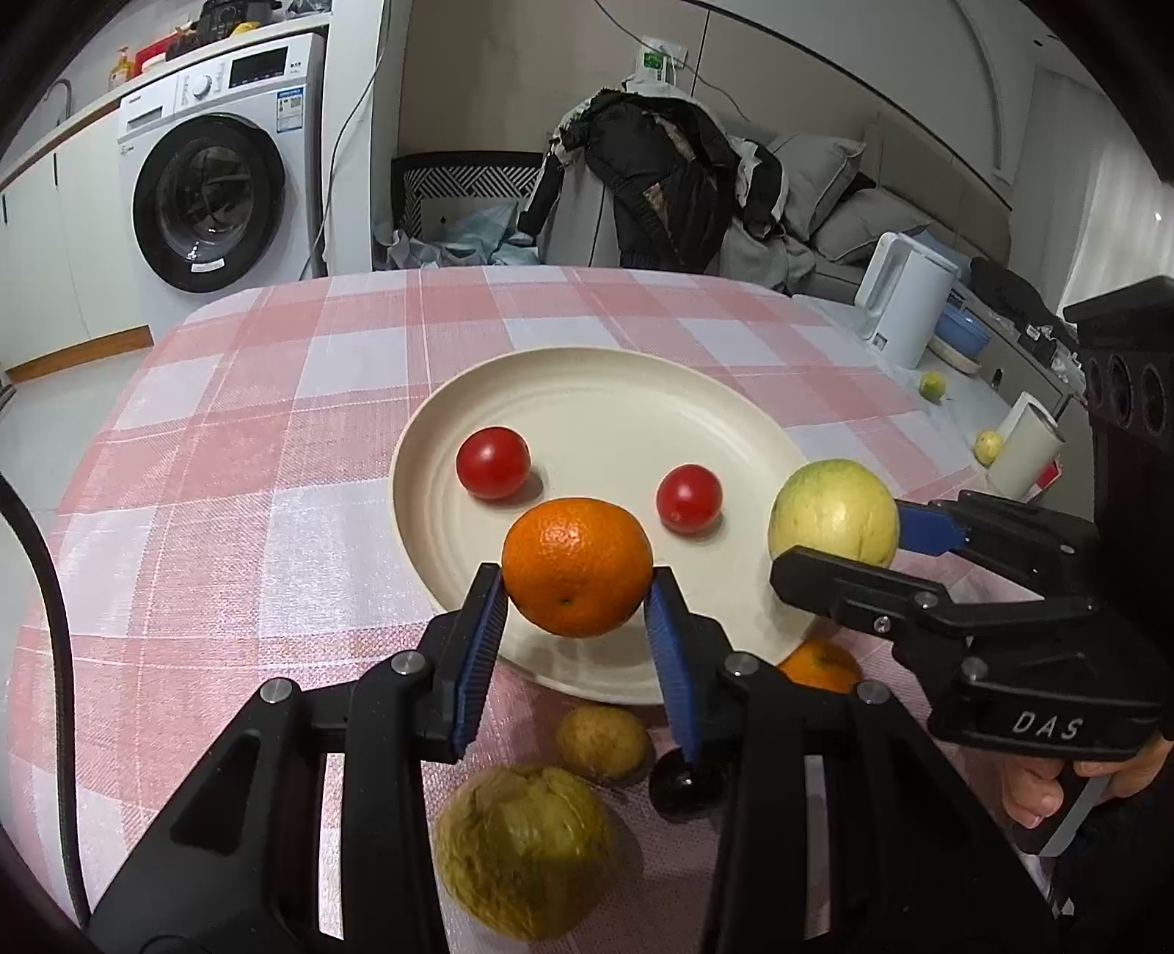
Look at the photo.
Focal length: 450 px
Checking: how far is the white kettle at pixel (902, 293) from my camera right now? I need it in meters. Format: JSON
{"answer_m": 0.577}
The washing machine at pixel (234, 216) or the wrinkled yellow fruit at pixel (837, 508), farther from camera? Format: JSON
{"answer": "washing machine"}
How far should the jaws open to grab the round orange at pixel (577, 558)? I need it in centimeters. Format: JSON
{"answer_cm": 3.8}
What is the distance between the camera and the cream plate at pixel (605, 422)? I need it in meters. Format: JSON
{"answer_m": 0.238}
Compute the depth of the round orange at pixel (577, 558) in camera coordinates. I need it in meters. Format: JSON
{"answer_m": 0.105}
